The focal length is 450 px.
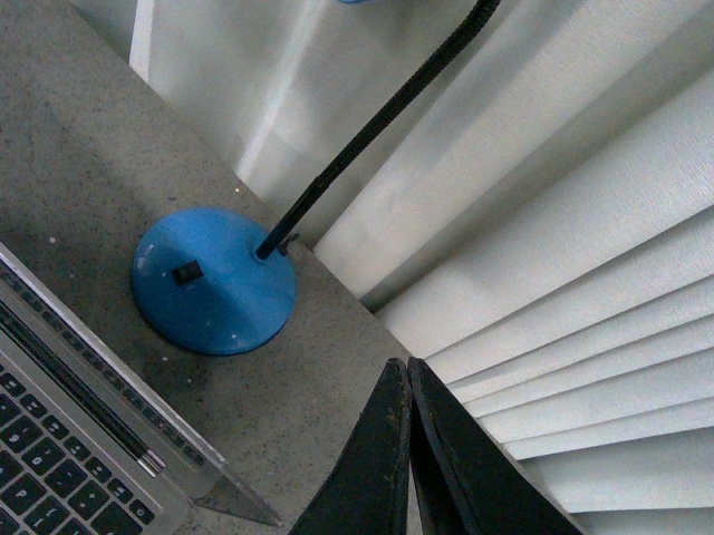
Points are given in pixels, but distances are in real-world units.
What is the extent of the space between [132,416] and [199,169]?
24.6cm

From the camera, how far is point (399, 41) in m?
0.318

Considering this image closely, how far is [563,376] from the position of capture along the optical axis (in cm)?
37.1

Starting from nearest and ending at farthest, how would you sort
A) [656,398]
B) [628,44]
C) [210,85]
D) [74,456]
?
1. [628,44]
2. [74,456]
3. [656,398]
4. [210,85]

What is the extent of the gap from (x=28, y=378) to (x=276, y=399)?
17.1cm

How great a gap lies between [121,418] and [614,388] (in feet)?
1.208

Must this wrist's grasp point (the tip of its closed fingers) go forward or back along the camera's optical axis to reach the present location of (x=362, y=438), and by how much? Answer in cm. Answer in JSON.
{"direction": "back", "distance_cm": 2.9}

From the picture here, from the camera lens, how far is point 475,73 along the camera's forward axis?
0.283m

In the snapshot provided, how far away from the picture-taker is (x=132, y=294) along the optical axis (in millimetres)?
349

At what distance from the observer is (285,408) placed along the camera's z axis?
1.207ft

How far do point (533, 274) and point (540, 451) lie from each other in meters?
0.222

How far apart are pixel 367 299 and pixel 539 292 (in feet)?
0.640

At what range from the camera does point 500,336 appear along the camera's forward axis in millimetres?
384

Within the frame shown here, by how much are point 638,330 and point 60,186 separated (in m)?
0.457

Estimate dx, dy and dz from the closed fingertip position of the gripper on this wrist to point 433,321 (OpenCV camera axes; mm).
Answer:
(64, 24, 323)

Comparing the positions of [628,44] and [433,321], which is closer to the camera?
[628,44]

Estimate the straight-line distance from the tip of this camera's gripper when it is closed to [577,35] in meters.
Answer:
0.227

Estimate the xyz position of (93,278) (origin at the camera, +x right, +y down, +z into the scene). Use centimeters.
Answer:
(-20.4, 0.4, 34.0)

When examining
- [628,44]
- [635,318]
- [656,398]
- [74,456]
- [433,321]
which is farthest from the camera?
[433,321]

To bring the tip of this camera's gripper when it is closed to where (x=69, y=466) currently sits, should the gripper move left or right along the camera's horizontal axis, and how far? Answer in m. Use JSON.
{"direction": "left", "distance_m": 0.185}

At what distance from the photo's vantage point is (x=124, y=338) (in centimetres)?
33.0

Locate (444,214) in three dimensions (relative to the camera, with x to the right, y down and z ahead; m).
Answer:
(0.070, -0.047, 0.360)

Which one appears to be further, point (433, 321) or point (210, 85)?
point (210, 85)

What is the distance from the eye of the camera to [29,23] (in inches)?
16.83

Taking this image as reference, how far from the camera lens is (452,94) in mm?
303

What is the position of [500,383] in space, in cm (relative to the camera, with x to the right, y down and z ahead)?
(13.4, 10.5, 41.7)
